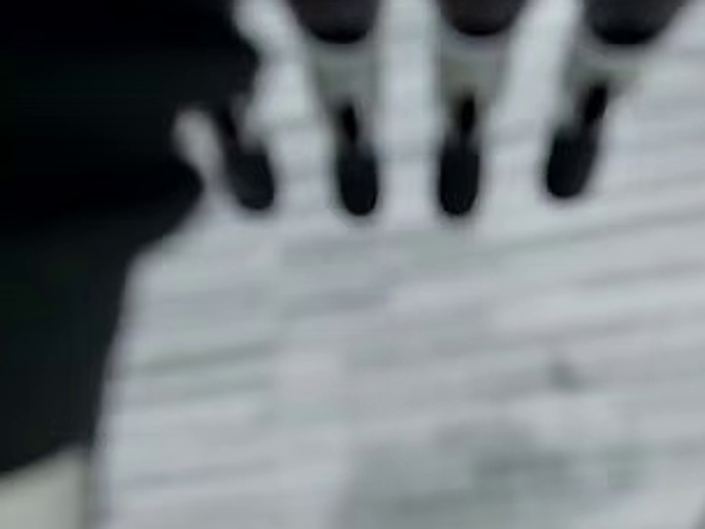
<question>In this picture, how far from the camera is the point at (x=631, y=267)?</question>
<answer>About 66.3 centimetres</answer>
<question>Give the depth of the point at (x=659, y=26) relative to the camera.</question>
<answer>About 12.4 centimetres</answer>
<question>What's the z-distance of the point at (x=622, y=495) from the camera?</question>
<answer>About 56.8 centimetres</answer>
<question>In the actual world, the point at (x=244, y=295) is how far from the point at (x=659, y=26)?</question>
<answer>About 67.7 centimetres</answer>
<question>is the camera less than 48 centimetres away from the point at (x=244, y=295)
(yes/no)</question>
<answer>No</answer>
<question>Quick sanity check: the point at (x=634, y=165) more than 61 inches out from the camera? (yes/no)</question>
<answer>No</answer>
